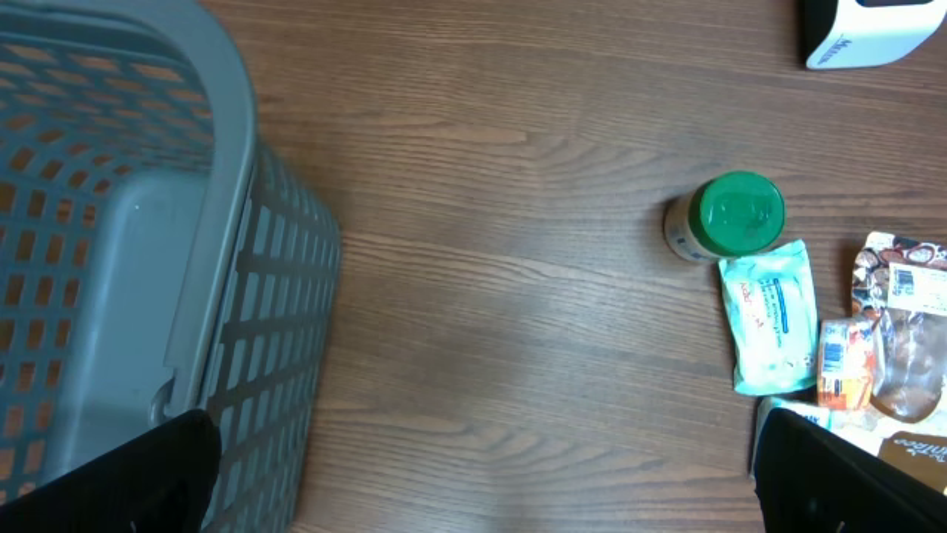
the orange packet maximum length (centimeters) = 7.6
